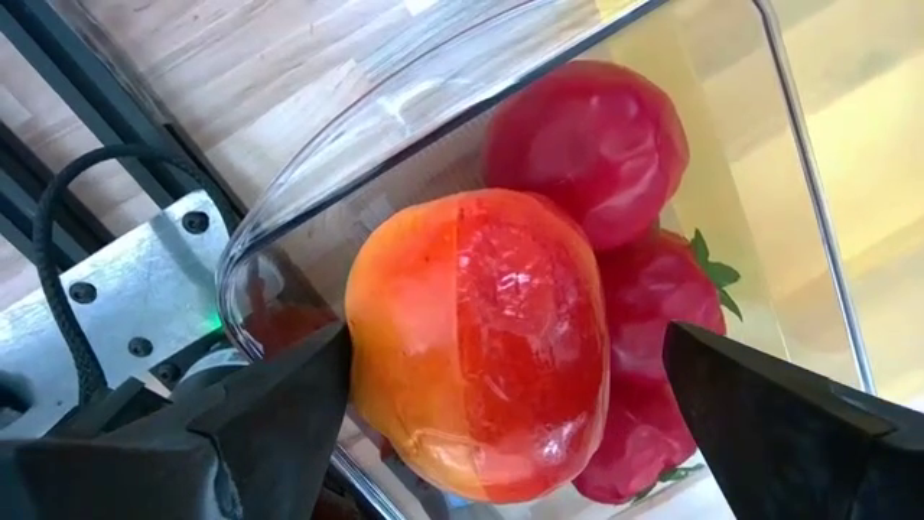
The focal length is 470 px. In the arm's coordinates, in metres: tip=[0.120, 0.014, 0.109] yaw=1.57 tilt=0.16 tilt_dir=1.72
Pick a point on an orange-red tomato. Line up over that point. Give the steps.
Orange-red tomato: at (484, 340)
Spot straight below the gripper: (510, 346)
Gap right in the image ≈ -0.009 m
Gap up in the image ≈ 0.011 m
Image right, in the arm's axes = (cos(yaw), sin(yaw)) = (cos(1.57), sin(1.57)) = (0.001, 1.000)
Image up, in the arm's axes = (-sin(yaw), cos(yaw)) = (-1.000, 0.001)
Move = gap right × image right + gap up × image up = -0.009 × (0.001, 1.000) + 0.011 × (-1.000, 0.001) = (-0.011, -0.009) m
Goal = tip + move = (0.120, 0.014) + (-0.011, -0.009) = (0.109, 0.005) m
Length of the move = √((-0.011)² + (-0.009)²) = 0.014 m
Lined up to begin with (within 0.02 m)? 0.014 < 0.02, so yes
